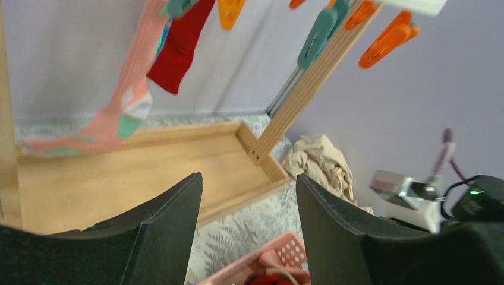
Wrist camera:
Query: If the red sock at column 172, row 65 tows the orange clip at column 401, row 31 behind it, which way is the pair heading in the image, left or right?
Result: Left
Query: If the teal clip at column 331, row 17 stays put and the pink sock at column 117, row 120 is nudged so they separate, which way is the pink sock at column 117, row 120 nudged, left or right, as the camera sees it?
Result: Left
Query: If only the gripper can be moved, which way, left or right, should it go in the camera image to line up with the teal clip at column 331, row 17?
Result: Right
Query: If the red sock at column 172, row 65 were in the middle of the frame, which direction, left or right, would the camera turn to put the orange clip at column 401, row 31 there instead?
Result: Right
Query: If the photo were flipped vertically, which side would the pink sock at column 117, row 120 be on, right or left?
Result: Left
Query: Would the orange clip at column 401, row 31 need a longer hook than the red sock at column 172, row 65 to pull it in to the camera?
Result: No
